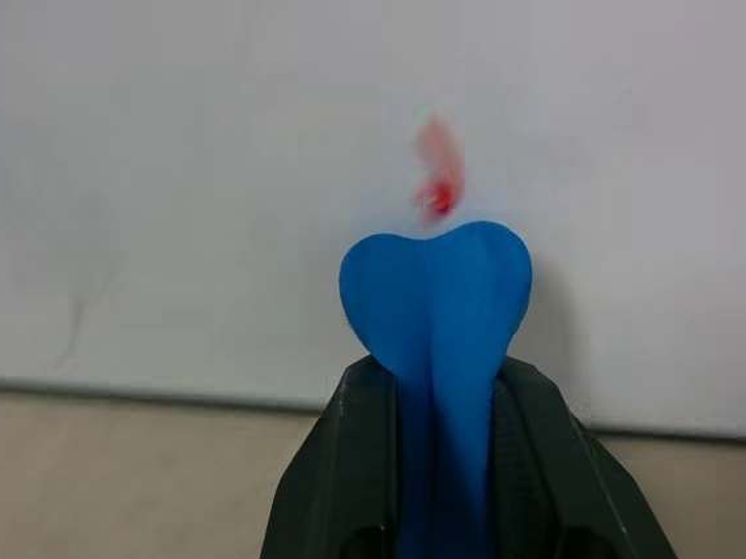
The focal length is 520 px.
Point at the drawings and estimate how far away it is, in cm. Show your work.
Location: (437, 175)
Endpoints: (440, 119), (440, 220)
Apparent size = 220 - 119 = 101 px
True size ≈ 2.0 cm
Distance = focal length * true size / apparent size = 520 * 2.0 / 101 = 10.3 cm
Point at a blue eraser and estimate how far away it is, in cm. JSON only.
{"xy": [437, 303], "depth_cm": 8.8}
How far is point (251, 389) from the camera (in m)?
0.143
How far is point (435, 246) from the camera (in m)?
0.091
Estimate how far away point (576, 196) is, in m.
0.104
